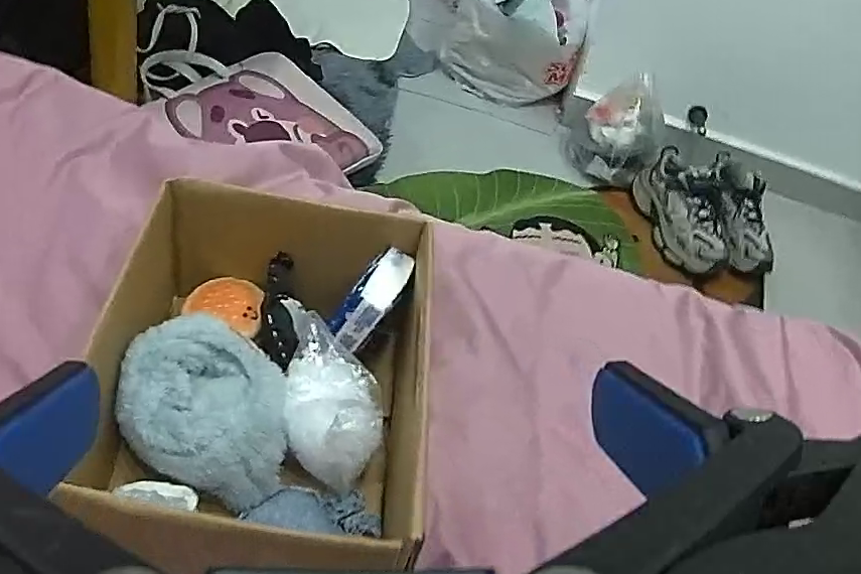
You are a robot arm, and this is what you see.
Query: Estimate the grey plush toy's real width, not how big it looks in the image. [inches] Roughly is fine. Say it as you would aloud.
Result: three inches
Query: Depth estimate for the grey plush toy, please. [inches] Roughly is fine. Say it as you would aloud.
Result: thirteen inches
